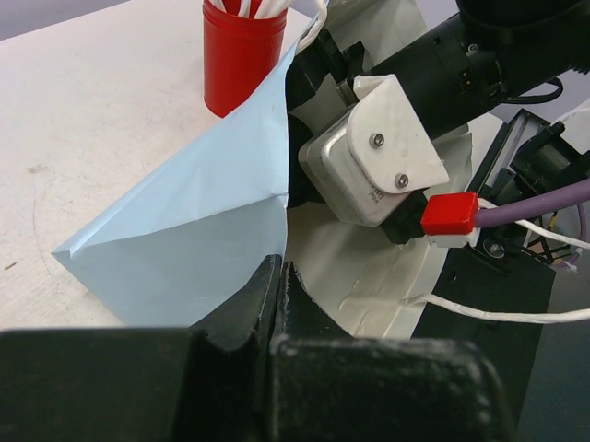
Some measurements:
dist point 36,304 to point 259,112 in cm? 32.5
30 cm — is point 495,273 closer than that to the camera? (yes/no) no
Find out if point 206,264 is farther than 40 cm from the camera
(yes/no) no
Which is at less depth: point 36,304 or point 560,353? point 36,304
For point 17,139 and point 259,112, whose distance to the camera is larger? point 17,139
